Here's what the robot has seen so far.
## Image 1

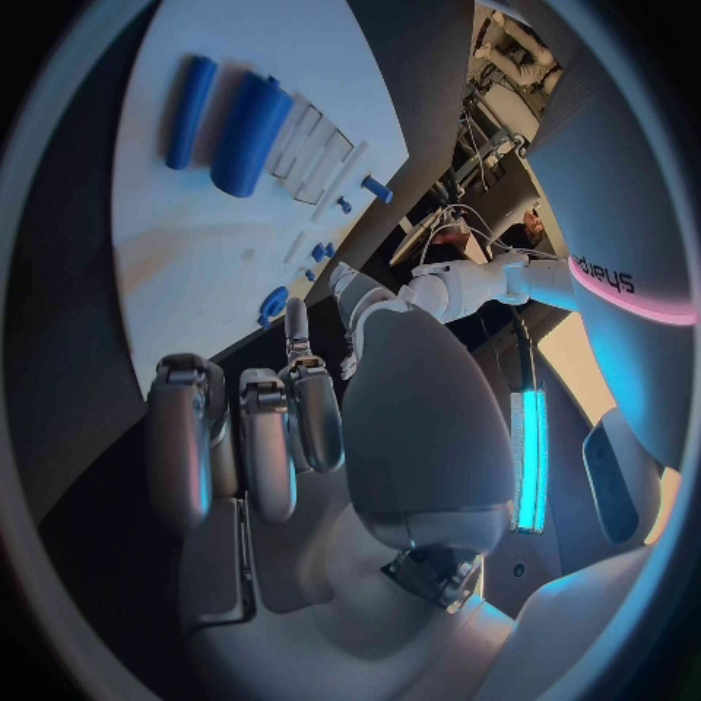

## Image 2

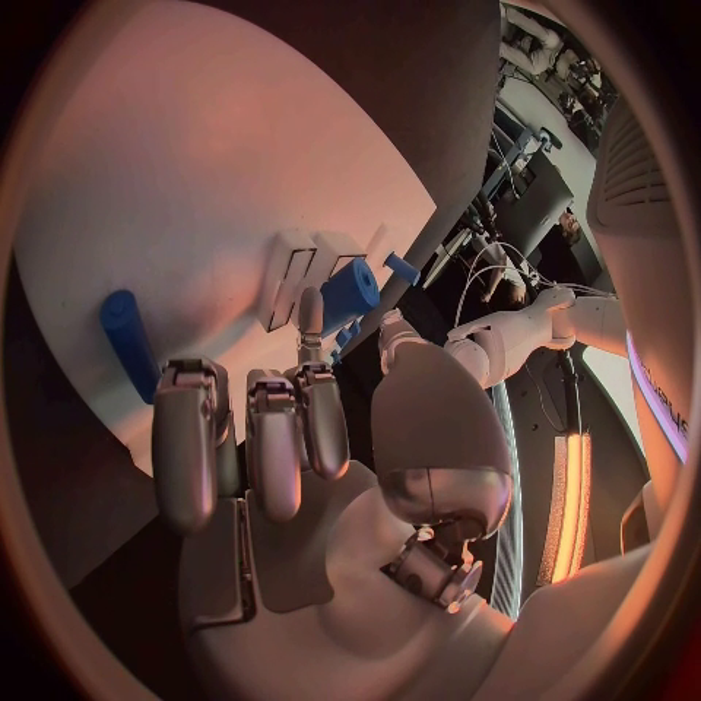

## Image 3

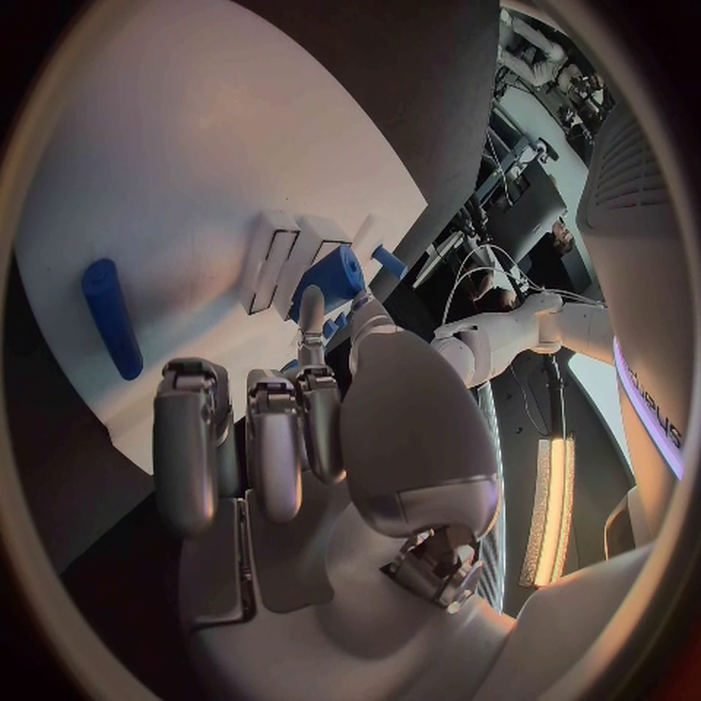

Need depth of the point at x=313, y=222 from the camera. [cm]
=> 11.4 centimeters
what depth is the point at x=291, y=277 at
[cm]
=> 12.5 centimeters
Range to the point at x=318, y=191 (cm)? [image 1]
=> 18.0 centimeters
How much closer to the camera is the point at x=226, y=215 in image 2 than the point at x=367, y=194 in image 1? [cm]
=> 23.2 centimeters
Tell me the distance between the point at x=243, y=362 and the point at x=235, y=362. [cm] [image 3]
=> 1.4 centimeters
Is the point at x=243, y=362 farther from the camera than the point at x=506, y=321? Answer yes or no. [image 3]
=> no
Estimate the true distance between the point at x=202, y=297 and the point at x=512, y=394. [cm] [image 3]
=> 314.6 centimeters
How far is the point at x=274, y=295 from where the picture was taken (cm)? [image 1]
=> 32.2 centimeters
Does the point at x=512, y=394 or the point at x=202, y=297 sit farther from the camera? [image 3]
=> the point at x=512, y=394
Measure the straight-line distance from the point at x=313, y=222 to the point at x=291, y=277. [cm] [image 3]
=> 3.2 centimeters
